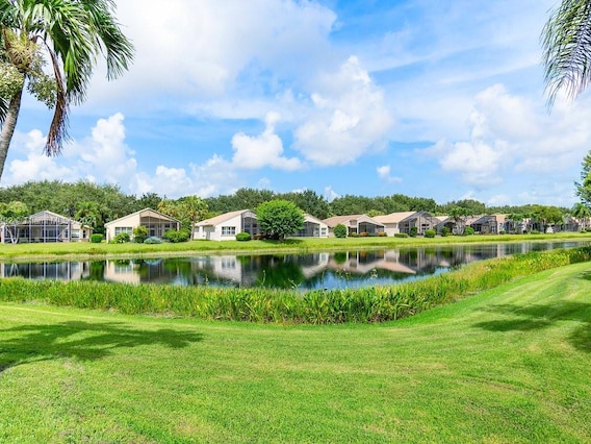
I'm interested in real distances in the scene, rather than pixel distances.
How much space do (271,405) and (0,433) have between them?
2.59 m

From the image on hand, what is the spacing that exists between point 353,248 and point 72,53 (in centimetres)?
5306

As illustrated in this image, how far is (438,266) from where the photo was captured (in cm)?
3410

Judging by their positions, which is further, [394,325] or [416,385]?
[394,325]

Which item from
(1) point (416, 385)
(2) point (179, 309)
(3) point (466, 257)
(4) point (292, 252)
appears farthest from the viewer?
(4) point (292, 252)

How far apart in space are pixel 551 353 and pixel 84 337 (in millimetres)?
7755

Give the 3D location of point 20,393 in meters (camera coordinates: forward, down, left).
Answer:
(4.75, 1.92, 3.09)

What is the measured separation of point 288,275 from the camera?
96.6ft

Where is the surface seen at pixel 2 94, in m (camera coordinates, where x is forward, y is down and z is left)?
(5.36, -1.61, 3.70)

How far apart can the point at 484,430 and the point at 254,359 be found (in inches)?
138

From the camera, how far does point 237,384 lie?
5389 mm

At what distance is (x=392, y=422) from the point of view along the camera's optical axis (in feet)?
14.4

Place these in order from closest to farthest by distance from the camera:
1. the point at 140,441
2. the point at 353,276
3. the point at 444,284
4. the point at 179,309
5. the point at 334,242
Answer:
the point at 140,441, the point at 179,309, the point at 444,284, the point at 353,276, the point at 334,242

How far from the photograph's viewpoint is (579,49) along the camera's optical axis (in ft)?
20.6

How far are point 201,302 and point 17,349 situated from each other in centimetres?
705

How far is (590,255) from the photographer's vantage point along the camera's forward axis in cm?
2574

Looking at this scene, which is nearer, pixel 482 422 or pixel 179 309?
pixel 482 422

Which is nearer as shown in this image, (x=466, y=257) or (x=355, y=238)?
(x=466, y=257)

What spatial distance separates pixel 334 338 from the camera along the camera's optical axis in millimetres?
8733

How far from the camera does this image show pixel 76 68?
574 cm

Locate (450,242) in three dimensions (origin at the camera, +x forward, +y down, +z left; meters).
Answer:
(66.51, 3.23, -24.60)

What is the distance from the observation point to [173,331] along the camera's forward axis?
8791 millimetres

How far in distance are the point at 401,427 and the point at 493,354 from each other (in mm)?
3133
